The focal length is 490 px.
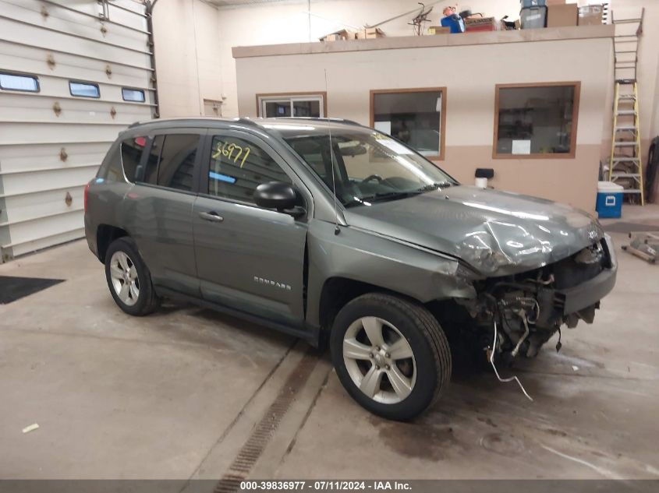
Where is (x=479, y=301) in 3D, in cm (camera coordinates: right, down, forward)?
(78, 28, 255)

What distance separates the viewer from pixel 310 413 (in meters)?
2.96

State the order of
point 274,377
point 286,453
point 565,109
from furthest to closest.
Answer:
point 565,109
point 274,377
point 286,453

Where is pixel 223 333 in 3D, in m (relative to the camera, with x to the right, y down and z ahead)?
(-0.89, 0.73, 4.13)

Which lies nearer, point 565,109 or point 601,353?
point 601,353

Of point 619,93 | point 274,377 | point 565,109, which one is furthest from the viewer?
point 619,93

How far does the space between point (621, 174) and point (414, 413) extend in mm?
10336

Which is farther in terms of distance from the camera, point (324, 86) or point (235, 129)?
point (324, 86)

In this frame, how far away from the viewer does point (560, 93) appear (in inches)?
318

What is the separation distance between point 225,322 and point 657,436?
3.22m

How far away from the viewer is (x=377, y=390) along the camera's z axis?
286cm

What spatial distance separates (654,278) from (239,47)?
24.3ft

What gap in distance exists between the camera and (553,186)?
8273 millimetres

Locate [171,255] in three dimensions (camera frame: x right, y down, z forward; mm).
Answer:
(-1244, 74, 3879)

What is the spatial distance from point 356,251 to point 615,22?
37.1ft

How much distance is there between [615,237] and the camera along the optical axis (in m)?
7.57

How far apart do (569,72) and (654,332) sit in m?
5.30

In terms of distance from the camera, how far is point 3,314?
4723 mm

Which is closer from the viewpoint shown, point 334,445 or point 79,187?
point 334,445

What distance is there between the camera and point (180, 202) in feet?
12.2

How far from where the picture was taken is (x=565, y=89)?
26.4ft

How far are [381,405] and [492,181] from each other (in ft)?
21.3

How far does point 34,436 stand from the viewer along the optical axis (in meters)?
2.78
